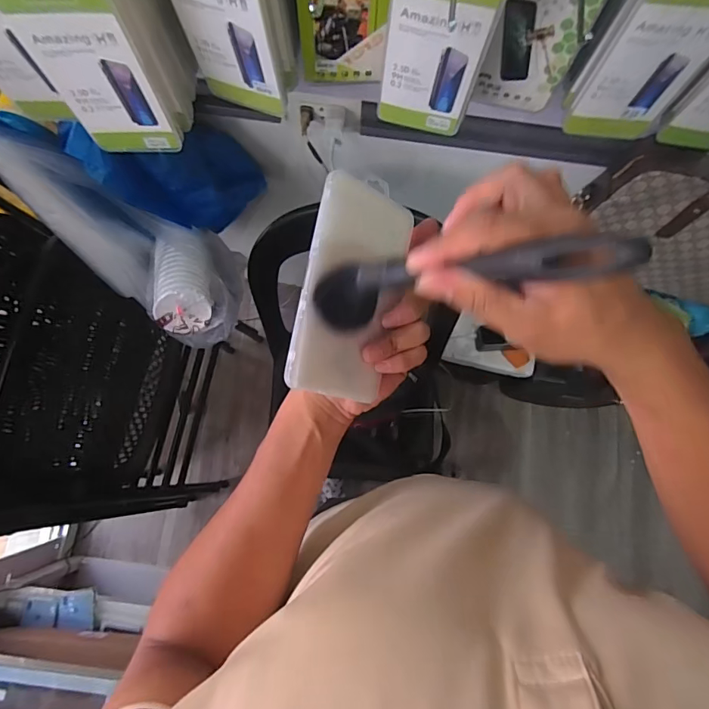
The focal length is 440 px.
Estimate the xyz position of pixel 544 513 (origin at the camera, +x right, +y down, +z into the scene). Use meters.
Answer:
(0.586, 0.491, 1.350)

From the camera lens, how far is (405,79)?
0.425m

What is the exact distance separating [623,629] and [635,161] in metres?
0.614

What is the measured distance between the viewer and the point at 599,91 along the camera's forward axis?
42.9cm

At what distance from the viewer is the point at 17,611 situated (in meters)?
0.912

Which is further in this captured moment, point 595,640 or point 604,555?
point 604,555

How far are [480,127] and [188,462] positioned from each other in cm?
100.1

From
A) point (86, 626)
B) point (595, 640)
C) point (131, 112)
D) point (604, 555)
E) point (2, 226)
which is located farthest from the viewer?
point (604, 555)

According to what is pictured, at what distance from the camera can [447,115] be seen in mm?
452

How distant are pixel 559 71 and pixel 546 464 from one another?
1186 millimetres

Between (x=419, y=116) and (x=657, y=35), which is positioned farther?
(x=419, y=116)

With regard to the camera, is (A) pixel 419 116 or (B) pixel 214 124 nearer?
(A) pixel 419 116

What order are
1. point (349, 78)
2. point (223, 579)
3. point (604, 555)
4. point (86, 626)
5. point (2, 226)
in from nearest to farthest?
point (223, 579)
point (349, 78)
point (2, 226)
point (86, 626)
point (604, 555)

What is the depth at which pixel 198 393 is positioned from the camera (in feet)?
3.751

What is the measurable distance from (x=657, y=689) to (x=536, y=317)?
167 millimetres

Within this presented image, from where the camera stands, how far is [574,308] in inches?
9.23

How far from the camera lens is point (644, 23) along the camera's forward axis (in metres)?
0.364

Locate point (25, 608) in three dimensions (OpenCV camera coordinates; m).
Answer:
(-0.693, 0.536, 0.922)

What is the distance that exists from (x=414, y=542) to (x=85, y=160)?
2.163ft

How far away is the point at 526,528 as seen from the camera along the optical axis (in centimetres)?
30.9

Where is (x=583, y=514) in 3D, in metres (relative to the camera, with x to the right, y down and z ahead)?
(0.691, 0.482, 1.320)

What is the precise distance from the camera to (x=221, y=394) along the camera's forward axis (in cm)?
118.4

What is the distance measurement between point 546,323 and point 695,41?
0.339 m
